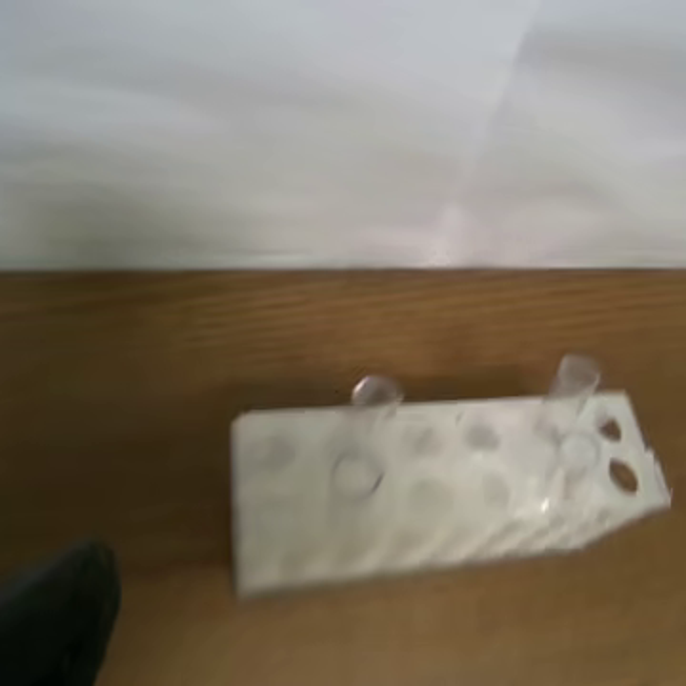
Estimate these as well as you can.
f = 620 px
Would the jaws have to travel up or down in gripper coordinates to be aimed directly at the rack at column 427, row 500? down
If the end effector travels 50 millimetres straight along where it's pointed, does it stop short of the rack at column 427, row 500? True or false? true
